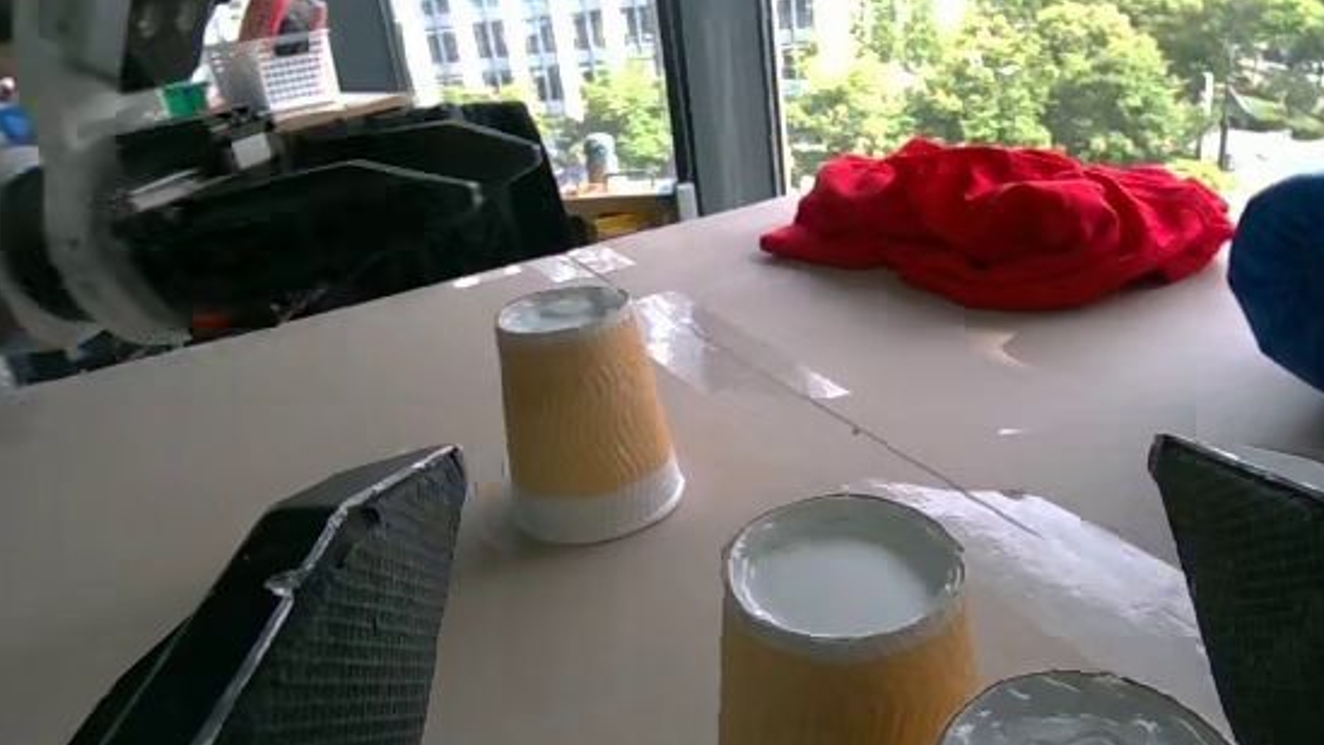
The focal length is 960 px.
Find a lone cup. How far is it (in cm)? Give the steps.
Position in the image: (584, 411)
Opposite edges: (546, 289), (610, 542)
Apparent size = √((610 - 546)² + (542 - 289)²) = 261 px
Real size ≈ 10.2 cm
Depth = focal length · real size / apparent size = 960 · 10.2 / 261 = 37.5 cm
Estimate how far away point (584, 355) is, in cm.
34.9
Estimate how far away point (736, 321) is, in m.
0.58
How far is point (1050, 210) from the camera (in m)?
0.55
